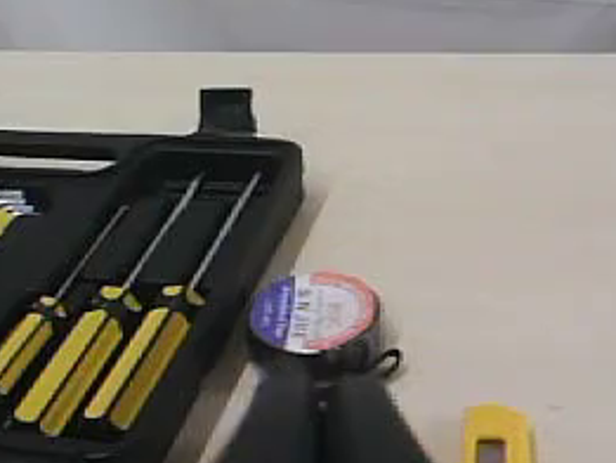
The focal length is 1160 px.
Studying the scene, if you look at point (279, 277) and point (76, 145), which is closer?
point (279, 277)

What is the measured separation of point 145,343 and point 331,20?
0.598 metres

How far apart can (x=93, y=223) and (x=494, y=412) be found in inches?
7.74

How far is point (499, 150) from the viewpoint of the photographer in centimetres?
56.8

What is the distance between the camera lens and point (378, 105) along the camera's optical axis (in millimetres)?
624

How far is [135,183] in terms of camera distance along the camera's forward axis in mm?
539

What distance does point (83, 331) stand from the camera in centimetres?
43.6

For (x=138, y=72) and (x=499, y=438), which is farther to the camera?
(x=138, y=72)

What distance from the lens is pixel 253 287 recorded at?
477 millimetres

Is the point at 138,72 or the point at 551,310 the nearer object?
the point at 551,310

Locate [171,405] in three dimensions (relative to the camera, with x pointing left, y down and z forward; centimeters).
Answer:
(4.7, 6.0, 40.6)

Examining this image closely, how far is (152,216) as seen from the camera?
511 millimetres

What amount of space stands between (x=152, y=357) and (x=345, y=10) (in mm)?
603

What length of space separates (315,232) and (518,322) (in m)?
0.109

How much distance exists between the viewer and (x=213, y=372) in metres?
0.440

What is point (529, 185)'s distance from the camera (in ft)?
1.765

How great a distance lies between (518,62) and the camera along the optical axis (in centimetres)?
65.2

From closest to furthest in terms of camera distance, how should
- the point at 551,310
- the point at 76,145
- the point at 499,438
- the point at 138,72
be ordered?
the point at 499,438 < the point at 551,310 < the point at 76,145 < the point at 138,72

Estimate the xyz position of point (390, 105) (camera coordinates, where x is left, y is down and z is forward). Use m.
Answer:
(-0.044, -0.068, 0.622)

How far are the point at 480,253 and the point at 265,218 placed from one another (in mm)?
92

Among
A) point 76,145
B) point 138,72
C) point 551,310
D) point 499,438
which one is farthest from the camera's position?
point 138,72

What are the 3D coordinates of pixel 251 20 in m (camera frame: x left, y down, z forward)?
(0.048, -0.180, 0.983)

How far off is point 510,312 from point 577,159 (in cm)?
12.7
